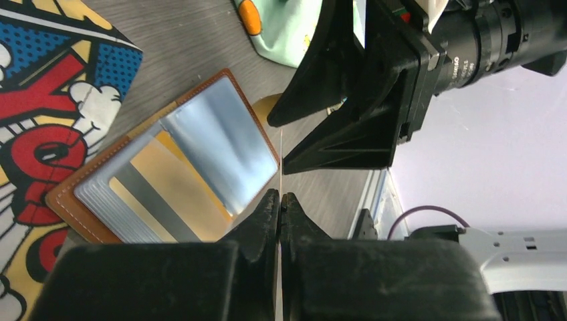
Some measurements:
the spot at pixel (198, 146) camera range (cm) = 20.7
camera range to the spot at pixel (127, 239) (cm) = 15.5
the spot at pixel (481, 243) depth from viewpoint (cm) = 33.3
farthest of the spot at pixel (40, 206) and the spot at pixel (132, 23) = spot at pixel (132, 23)
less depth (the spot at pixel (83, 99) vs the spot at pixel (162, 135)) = spot at pixel (83, 99)
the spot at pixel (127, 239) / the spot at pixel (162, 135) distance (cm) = 6.6
